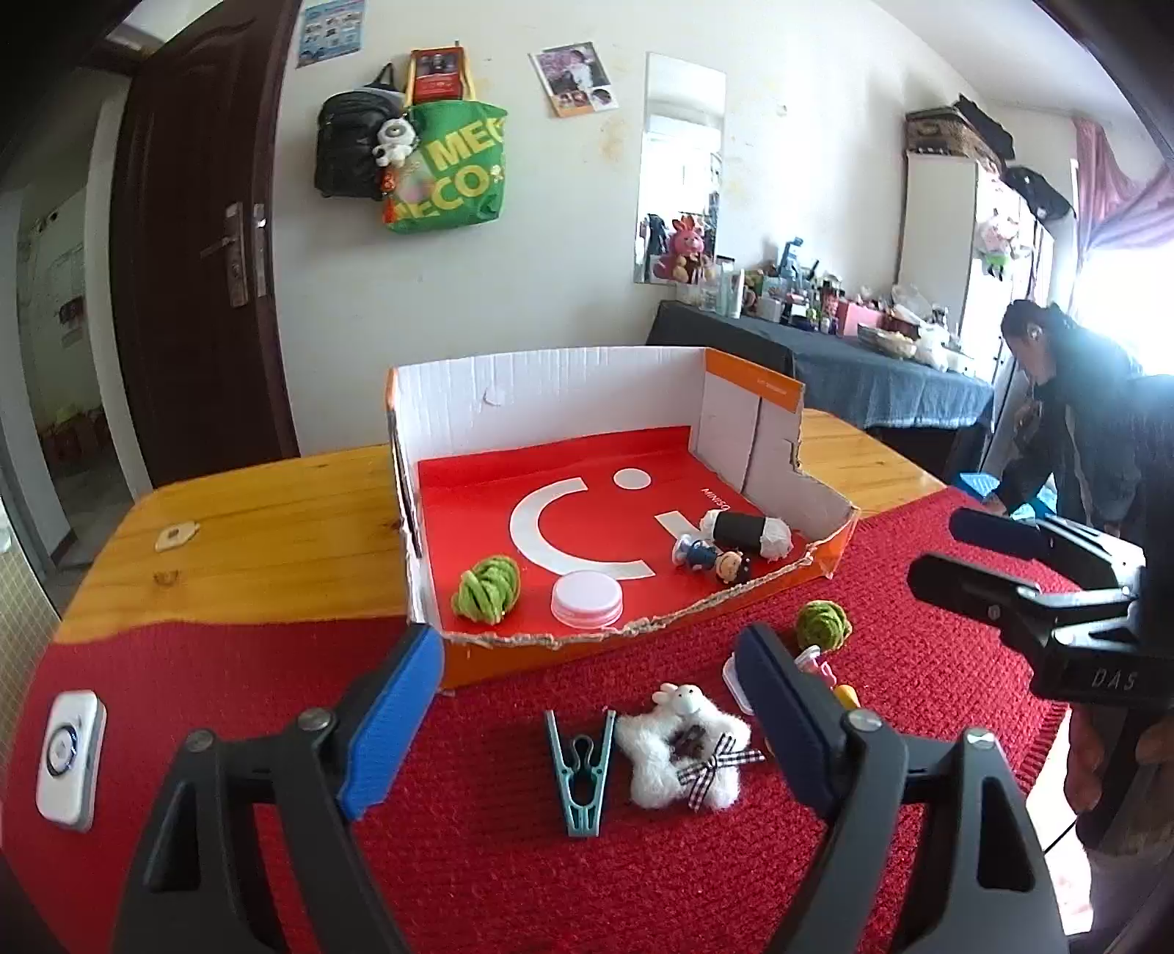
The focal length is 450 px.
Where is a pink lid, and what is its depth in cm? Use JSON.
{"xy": [588, 599], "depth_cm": 23.9}
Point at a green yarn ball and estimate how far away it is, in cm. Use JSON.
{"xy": [486, 589], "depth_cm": 22.4}
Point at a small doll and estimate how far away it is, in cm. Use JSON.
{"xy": [724, 564], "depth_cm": 26.2}
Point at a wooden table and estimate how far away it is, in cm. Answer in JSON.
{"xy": [279, 529], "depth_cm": 31.6}
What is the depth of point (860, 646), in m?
0.233
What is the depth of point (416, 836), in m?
0.139
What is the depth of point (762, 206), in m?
1.262
